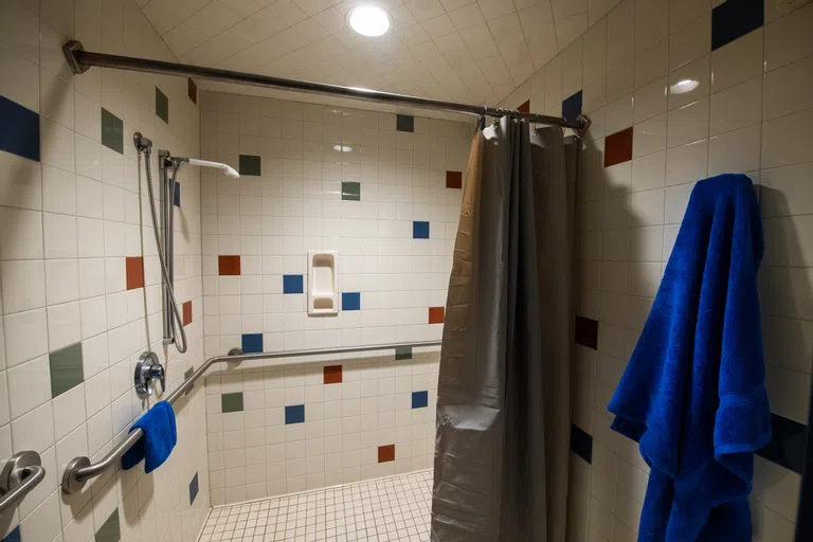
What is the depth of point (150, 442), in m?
0.86
